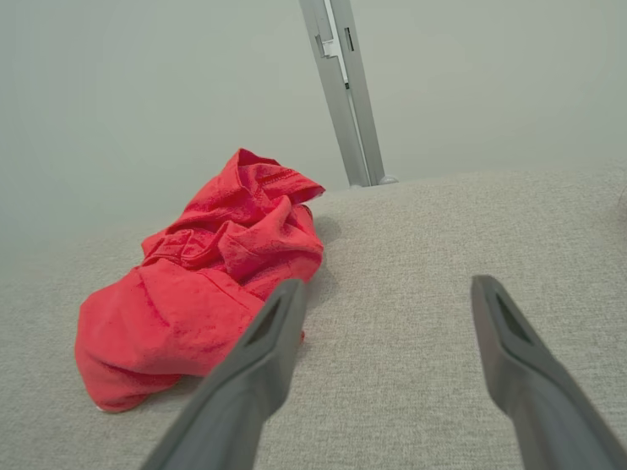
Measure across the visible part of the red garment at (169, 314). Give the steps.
True span ≈ 20.5 cm
Edge pixels: (88, 392), (310, 180)
Span in pixels = √((310 - 88)² + (392 - 180)²) = 307 px
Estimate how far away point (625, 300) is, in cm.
23.9
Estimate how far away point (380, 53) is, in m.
0.680
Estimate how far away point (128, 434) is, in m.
0.234
